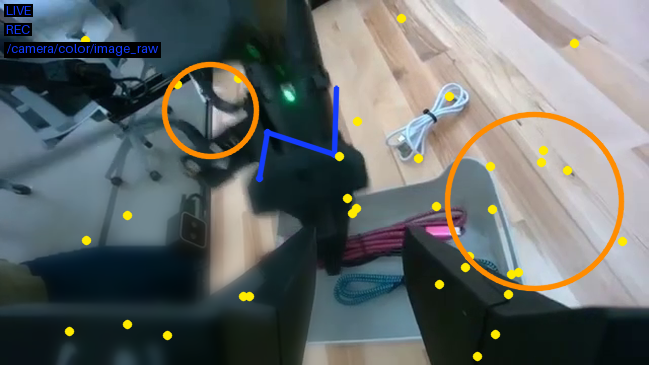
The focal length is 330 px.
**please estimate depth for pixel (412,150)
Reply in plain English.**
About 395 millimeters from the camera.

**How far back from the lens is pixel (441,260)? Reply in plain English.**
I'd say 78 millimeters.

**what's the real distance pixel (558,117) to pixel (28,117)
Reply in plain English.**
Somewhere around 2343 millimeters.

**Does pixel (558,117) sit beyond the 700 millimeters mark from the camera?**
No.

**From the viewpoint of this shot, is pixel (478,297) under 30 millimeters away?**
No.

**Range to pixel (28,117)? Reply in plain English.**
Somewhere near 1745 millimeters.

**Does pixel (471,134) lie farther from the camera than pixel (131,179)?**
No.

